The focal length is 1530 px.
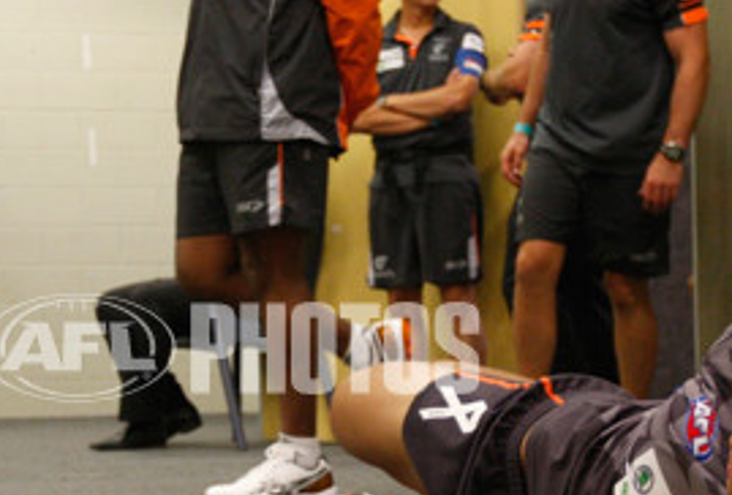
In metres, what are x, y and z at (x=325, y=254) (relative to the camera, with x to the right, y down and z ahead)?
(-0.15, 0.02, 5.51)

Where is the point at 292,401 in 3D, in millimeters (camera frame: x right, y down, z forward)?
(-152, 320, 3178)

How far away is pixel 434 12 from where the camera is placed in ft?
16.6

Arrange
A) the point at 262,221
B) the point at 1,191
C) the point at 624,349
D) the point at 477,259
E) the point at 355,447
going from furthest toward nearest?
1. the point at 1,191
2. the point at 477,259
3. the point at 624,349
4. the point at 262,221
5. the point at 355,447

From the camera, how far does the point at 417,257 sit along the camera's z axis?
5.01 m

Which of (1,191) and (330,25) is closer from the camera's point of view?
(330,25)

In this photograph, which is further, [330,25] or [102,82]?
[102,82]

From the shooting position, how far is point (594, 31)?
13.1ft

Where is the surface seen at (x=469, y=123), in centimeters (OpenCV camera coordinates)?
(33, -40, 501)

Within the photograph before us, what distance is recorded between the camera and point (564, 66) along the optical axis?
13.2 ft

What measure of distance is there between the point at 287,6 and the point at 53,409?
4803mm

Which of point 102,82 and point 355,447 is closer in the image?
point 355,447

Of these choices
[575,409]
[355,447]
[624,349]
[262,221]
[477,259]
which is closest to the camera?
[575,409]

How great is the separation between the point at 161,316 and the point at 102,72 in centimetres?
267

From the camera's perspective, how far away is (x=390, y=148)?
5.01 meters

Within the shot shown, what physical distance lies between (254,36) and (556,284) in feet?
4.16

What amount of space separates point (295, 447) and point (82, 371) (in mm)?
4879

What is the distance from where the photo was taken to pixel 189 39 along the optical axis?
3412 mm

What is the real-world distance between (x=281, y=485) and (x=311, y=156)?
70 centimetres

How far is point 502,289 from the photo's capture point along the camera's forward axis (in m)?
5.00

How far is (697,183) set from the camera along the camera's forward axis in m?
4.55

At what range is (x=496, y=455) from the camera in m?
1.99

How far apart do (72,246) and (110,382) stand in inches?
28.8
